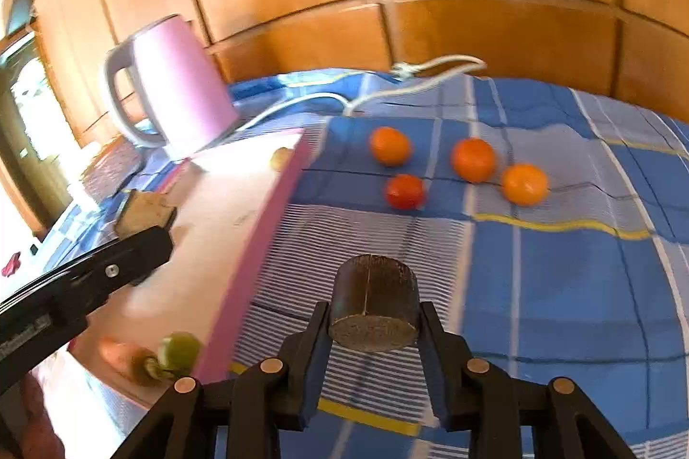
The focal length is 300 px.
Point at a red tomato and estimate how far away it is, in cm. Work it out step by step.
Pixel: (405, 191)
Edges: (385, 191), (425, 191)
Size in pixels = 425 - 385 = 40 px
Actual size ≈ 3.1 cm
Distance = focal length · actual size / size in pixels = 300 · 3.1 / 40 = 23.2 cm
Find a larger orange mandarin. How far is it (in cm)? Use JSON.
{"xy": [474, 161], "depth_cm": 23.0}
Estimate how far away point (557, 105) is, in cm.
31.1
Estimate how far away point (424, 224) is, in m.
0.22
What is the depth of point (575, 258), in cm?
17.0
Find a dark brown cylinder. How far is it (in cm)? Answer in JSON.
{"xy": [375, 297], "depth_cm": 10.0}
